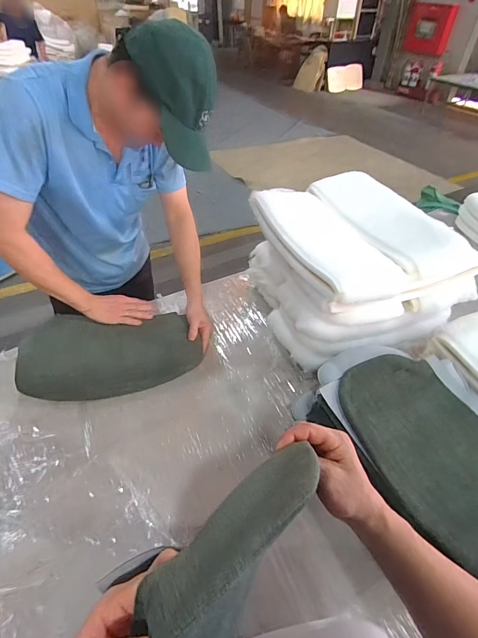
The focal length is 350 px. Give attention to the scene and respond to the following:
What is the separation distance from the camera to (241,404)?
859mm

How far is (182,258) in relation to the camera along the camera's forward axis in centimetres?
102.2

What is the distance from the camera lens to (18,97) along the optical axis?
635mm

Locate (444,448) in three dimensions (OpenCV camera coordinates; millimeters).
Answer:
(389, 244, 657)

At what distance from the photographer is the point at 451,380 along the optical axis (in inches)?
29.37

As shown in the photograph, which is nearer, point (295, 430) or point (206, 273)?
point (295, 430)

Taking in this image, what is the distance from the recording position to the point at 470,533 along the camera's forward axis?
541 millimetres

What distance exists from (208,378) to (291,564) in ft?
1.464

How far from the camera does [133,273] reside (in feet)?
3.810

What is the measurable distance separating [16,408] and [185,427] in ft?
1.351

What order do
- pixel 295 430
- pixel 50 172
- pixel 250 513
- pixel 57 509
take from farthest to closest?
pixel 50 172 > pixel 57 509 > pixel 295 430 > pixel 250 513

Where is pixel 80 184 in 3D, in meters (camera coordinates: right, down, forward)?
(-0.370, -0.314, 0.810)

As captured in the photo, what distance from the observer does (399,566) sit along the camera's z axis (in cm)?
38.2

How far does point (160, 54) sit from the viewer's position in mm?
630

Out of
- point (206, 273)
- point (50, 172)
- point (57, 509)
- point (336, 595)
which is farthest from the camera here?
point (206, 273)

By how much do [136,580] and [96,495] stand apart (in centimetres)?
50.8

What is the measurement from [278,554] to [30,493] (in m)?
0.495

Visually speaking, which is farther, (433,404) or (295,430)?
(433,404)

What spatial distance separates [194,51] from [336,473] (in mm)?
721

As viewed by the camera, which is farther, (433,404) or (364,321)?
(364,321)

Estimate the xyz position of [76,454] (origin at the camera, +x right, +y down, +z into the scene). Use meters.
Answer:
(-0.349, 0.292, 0.747)

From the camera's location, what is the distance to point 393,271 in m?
0.784

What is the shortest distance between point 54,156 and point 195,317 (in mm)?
491
